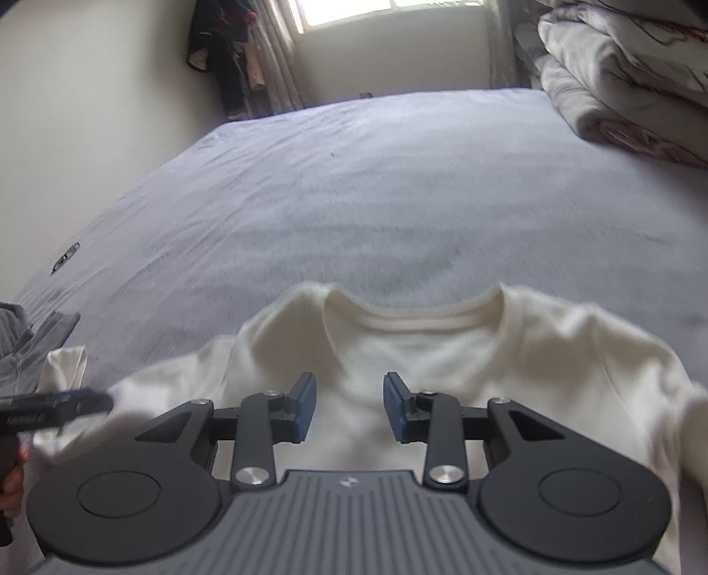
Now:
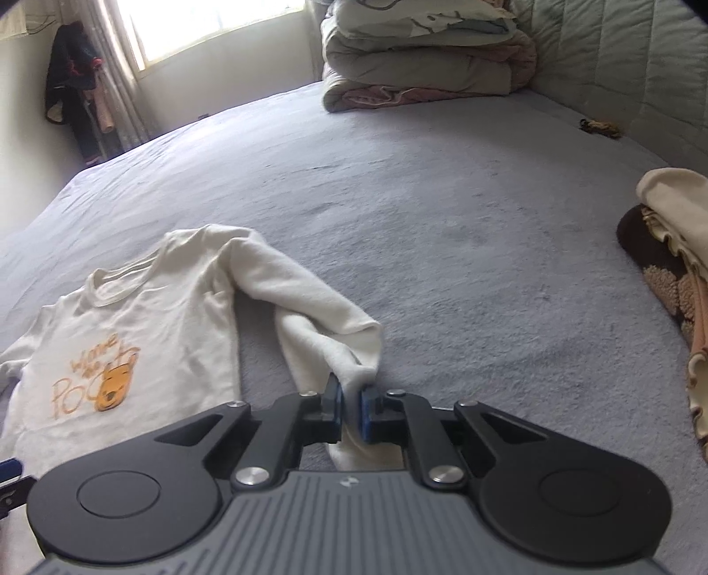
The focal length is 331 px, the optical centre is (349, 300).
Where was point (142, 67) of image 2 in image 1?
[301, 30]
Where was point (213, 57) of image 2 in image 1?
[382, 34]
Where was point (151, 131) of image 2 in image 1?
[306, 97]
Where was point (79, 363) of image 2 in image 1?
hidden
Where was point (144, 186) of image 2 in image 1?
[345, 161]
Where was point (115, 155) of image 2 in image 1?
[265, 115]
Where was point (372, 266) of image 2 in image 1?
out of view
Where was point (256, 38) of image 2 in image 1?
[432, 24]
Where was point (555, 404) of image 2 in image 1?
out of view
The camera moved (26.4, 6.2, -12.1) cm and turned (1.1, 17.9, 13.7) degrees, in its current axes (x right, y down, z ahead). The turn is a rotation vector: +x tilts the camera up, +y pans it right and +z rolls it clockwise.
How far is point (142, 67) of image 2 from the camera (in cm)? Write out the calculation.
Match in image 1: (301, 30)
Lens distortion: too large to triangulate
Estimated depth ≈ 167.6 cm
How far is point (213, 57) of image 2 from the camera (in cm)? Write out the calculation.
Match in image 1: (382, 34)
Lens distortion: too large to triangulate
Estimated depth ≈ 175.9 cm
